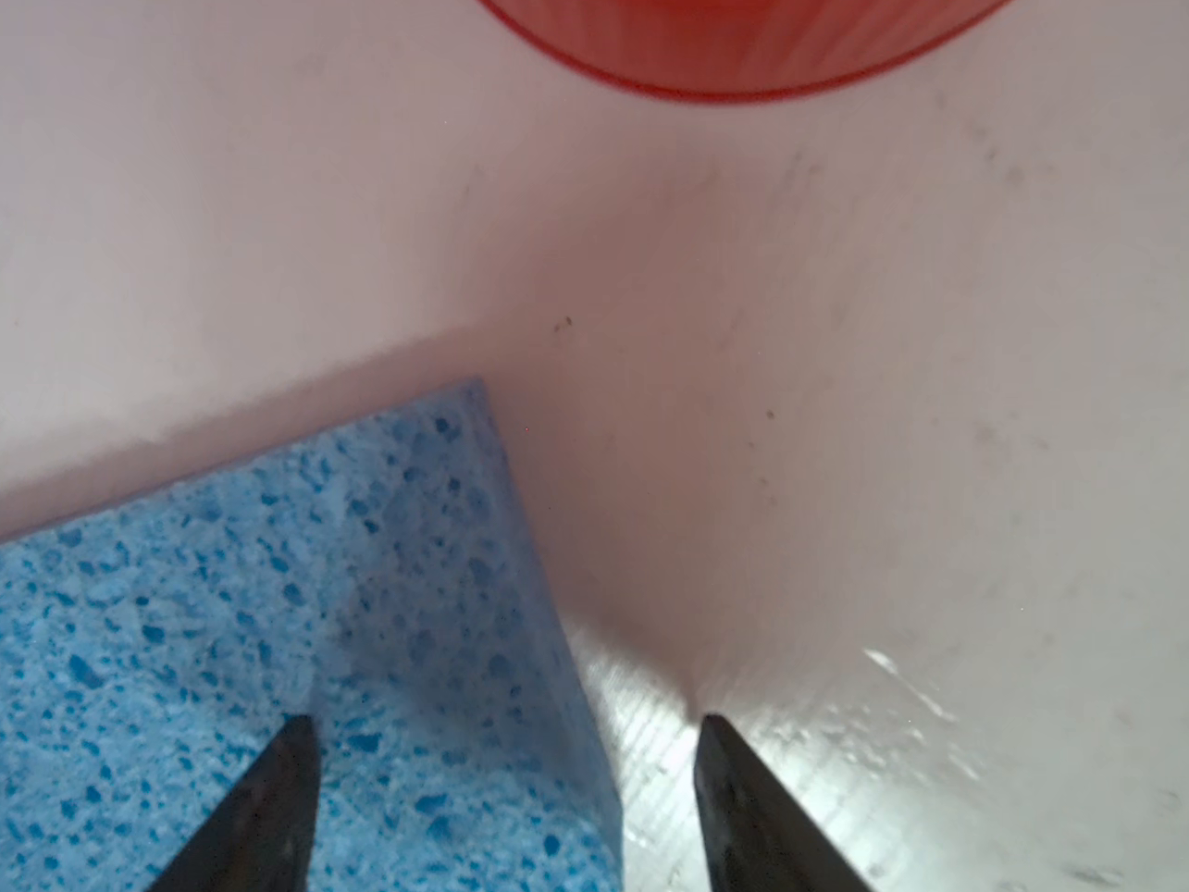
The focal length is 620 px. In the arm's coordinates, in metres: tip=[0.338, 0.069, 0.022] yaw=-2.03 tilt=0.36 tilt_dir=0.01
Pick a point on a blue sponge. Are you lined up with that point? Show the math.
Blue sponge: pixel (101, 658)
Spot straight below the gripper: (499, 763)
Offset right in the picture: about -0.067 m
Offset up in the picture: about 0.010 m
Picture right, in the arm's axes = (cos(yaw), sin(yaw)) = (cos(-2.03), sin(-2.03)) = (-0.443, -0.896)
Picture up, in the arm's axes = (-sin(yaw), cos(yaw)) = (0.896, -0.443)
Move = offset right * picture right + offset up * picture up = -0.067 * (-0.443, -0.896) + 0.010 * (0.896, -0.443) = (0.039, 0.056) m
New position = tip + move = (0.338, 0.069) + (0.039, 0.056) = (0.377, 0.125) m
Length of the move = sqrt(0.039^2 + 0.056^2) = 0.068 m
Lined up (within 0.02 m)? 0.068 >= 0.02, so no
